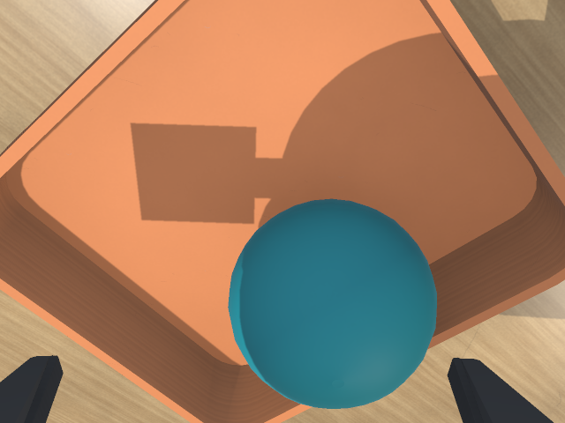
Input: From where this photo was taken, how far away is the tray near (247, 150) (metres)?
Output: Depth: 0.159 metres.
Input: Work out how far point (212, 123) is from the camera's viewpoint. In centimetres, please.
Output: About 15.5 centimetres from the camera.
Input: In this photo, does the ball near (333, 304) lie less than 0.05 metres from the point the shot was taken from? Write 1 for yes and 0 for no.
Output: 0
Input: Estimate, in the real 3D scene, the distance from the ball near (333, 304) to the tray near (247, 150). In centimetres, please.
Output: Around 5.6 centimetres, point to point.
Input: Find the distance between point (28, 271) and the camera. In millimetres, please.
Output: It's 159 millimetres away.
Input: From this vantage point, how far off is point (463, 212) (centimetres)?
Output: Maybe 17.1 centimetres.
